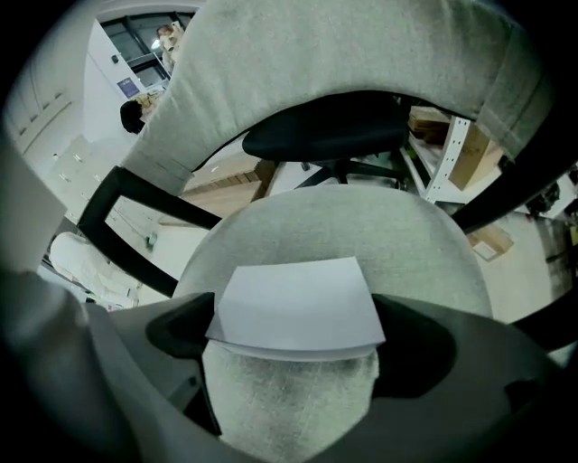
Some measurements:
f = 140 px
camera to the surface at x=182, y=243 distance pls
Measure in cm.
105.8 cm from the camera.
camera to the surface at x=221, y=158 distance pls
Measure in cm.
120.3 cm from the camera.
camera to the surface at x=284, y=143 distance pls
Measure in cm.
32.7 cm from the camera.
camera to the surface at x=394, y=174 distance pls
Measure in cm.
54.5 cm from the camera.
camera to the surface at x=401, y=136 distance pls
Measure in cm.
20.3 cm from the camera.
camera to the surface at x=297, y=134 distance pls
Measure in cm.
31.2 cm from the camera.
